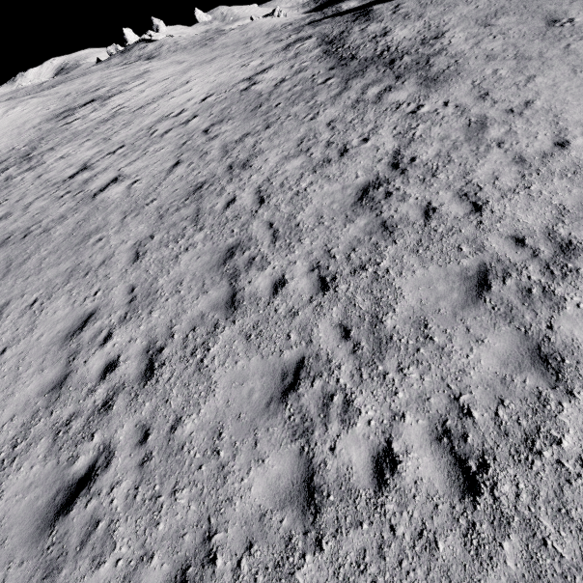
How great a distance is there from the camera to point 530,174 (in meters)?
7.69

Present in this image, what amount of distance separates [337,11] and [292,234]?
3292 cm

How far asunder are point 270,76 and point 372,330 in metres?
17.4

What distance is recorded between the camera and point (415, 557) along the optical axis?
372 cm

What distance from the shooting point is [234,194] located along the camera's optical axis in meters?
10.2

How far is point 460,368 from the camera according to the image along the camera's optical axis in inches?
200

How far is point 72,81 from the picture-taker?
95.9 feet

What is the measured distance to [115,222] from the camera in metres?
10.7

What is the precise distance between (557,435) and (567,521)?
1.01 metres

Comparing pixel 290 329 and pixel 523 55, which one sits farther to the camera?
pixel 523 55

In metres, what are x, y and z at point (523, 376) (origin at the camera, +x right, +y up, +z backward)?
(3.57, -1.32, -4.78)

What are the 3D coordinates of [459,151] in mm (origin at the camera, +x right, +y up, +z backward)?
(4819, 4018, -8946)

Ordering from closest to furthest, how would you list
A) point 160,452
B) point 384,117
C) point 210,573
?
point 210,573 < point 160,452 < point 384,117

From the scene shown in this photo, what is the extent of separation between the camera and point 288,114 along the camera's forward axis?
1334 centimetres

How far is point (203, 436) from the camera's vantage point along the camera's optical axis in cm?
523

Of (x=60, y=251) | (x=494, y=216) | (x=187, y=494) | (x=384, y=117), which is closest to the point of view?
(x=187, y=494)

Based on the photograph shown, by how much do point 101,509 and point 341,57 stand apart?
2065 centimetres

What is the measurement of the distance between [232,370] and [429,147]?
864cm

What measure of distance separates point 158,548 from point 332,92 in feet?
52.8

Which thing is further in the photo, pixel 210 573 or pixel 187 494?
pixel 187 494

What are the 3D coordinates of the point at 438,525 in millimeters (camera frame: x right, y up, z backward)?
(1847, -2941, -3875)

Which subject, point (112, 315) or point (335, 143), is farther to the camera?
point (335, 143)

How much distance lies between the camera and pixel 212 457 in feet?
16.3
